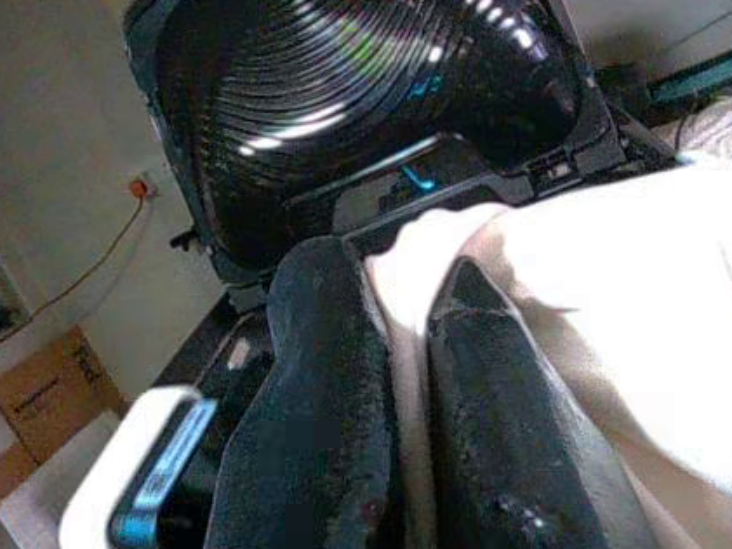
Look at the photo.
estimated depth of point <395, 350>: 3.1 inches
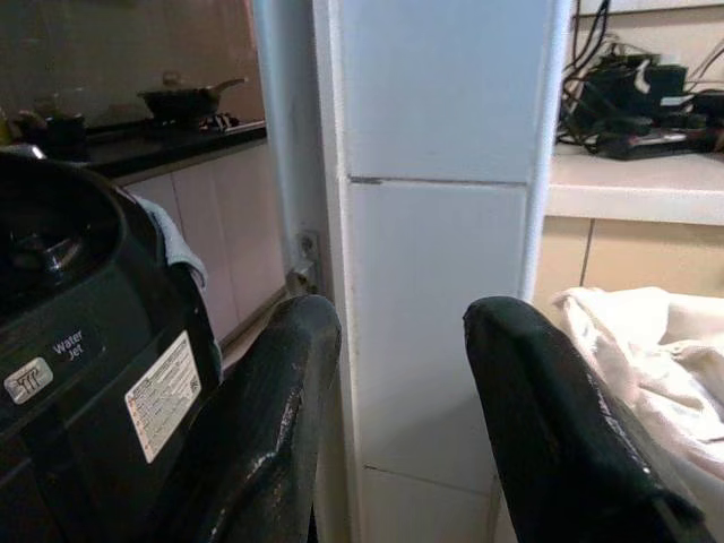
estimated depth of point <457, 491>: 16.9 inches
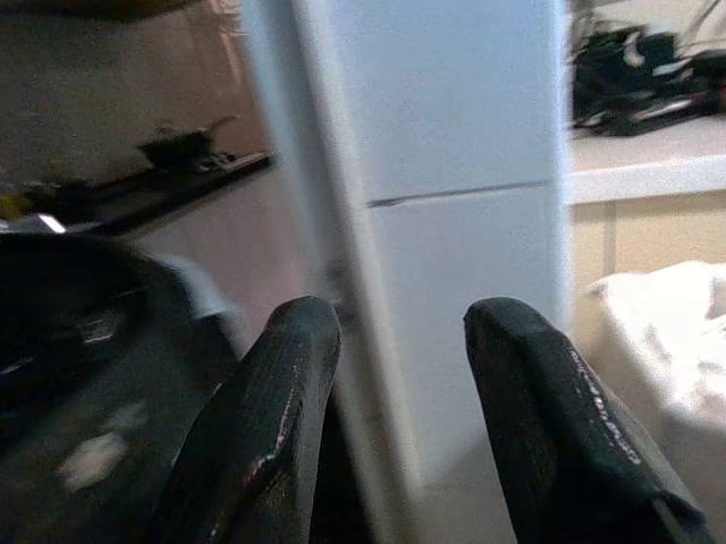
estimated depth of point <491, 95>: 10.3 inches
